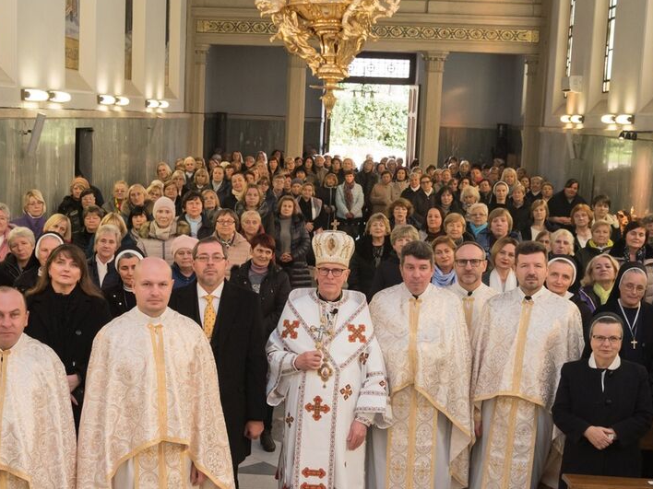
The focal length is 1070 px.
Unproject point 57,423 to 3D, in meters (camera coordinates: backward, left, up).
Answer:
(-4.71, 1.20, -0.80)

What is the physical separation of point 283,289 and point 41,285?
6.59ft

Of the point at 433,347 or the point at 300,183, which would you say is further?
the point at 300,183

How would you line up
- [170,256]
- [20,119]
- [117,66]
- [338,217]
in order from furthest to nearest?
[117,66], [338,217], [20,119], [170,256]

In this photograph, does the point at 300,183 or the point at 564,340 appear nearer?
the point at 564,340

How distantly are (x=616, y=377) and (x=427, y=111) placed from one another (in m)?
19.7

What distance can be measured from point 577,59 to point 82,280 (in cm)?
1677

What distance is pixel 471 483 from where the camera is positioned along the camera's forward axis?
20.7ft

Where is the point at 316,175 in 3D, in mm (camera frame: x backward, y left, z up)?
(-17177, 162, 1111)

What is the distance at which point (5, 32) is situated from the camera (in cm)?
1190

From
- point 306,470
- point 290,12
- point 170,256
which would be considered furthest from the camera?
point 290,12

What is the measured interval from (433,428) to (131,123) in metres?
13.6

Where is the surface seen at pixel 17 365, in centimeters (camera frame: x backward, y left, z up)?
(-466, 136, -53)

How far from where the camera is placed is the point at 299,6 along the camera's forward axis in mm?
9525

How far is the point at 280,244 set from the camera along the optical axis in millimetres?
10236

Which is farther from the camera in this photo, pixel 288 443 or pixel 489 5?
pixel 489 5

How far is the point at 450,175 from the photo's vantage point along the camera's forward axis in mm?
16915

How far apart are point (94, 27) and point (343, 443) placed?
445 inches

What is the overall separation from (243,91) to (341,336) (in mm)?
24641

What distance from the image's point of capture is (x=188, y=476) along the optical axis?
501 centimetres

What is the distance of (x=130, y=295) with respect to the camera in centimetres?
701

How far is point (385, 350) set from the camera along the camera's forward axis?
6.03 m

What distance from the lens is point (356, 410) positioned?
5761 millimetres
